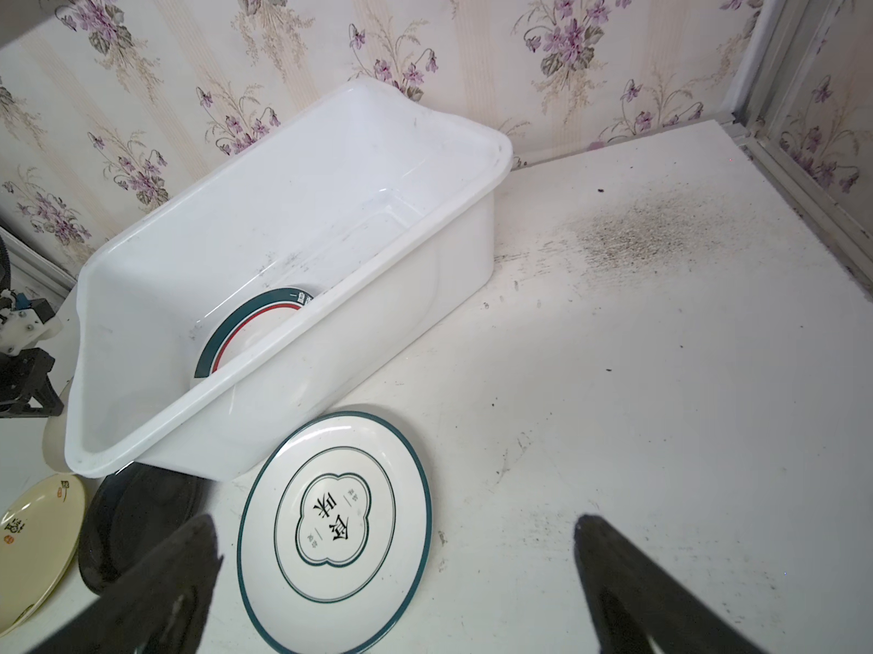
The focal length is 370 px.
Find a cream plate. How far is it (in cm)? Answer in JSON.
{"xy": [333, 541], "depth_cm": 32.2}
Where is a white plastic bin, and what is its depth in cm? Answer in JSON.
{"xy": [351, 210], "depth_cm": 56.2}
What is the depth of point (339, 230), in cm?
55.5
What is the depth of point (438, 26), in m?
0.441
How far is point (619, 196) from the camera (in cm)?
42.7
